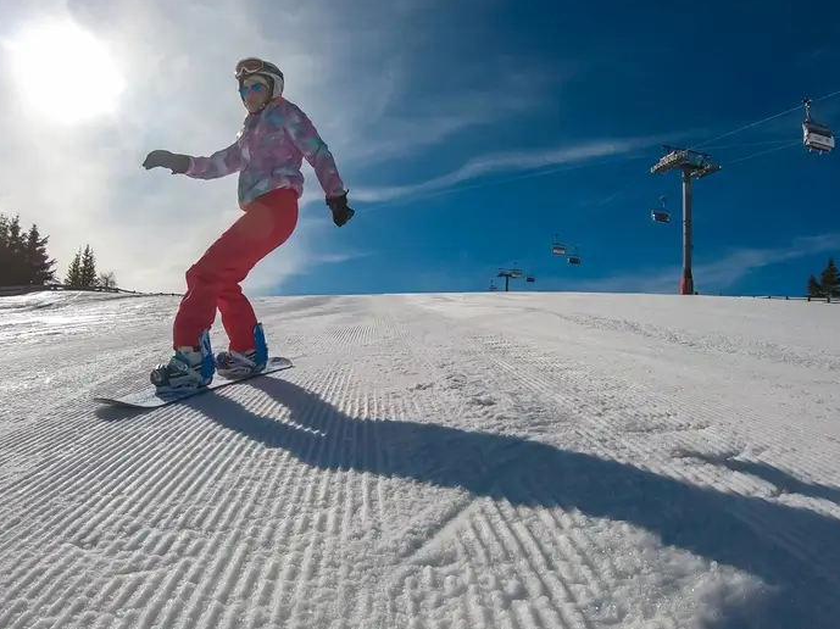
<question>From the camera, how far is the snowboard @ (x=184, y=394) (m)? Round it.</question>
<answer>3.0 m</answer>
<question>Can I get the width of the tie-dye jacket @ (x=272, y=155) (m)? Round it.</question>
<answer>0.5 m</answer>
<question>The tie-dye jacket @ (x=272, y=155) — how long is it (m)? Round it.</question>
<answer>0.8 m</answer>
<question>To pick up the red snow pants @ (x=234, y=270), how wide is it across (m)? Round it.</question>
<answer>0.4 m</answer>
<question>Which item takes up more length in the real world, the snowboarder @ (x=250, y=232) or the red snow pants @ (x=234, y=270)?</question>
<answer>The snowboarder</answer>
